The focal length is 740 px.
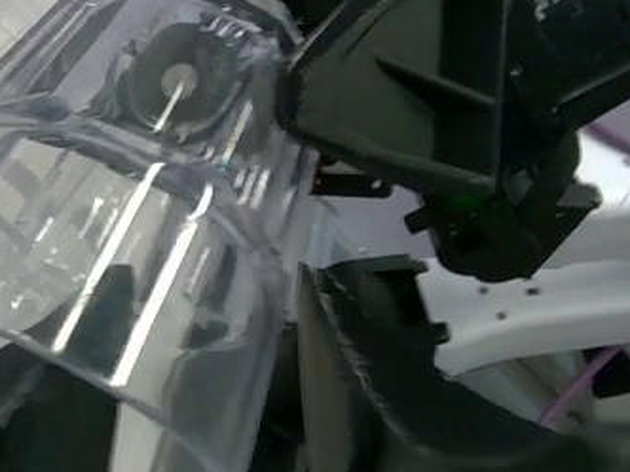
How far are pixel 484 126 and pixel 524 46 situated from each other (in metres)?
0.097

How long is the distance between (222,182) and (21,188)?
0.034m

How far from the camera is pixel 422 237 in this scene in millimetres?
794

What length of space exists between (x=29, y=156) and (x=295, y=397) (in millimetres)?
376

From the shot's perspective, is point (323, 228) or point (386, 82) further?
point (323, 228)

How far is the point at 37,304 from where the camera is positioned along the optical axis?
0.356ft

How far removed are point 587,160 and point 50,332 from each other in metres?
0.318

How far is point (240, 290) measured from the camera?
0.135 metres

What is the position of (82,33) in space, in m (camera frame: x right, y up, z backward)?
(-0.046, 0.040, -0.140)

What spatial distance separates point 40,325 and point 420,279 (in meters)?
0.372

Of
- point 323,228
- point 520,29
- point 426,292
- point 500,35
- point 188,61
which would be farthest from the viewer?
point 323,228

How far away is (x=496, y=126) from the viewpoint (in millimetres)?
192

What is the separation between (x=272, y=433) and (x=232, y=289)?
375mm

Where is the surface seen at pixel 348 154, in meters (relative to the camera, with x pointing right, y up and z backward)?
(0.007, 0.018, -0.162)

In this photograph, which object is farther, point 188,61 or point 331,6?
point 331,6

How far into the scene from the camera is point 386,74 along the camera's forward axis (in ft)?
0.569

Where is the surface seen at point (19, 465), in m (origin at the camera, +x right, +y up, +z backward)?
(-0.034, -0.027, -0.085)

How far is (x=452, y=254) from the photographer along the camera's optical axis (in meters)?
0.336

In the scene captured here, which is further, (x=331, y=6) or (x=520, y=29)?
(x=520, y=29)

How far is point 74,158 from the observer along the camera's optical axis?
12.0 cm

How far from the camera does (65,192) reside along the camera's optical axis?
0.382ft

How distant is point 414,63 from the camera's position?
18.6 cm

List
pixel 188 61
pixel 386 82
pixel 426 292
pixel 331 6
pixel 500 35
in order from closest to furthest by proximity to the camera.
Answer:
pixel 188 61 < pixel 386 82 < pixel 500 35 < pixel 331 6 < pixel 426 292
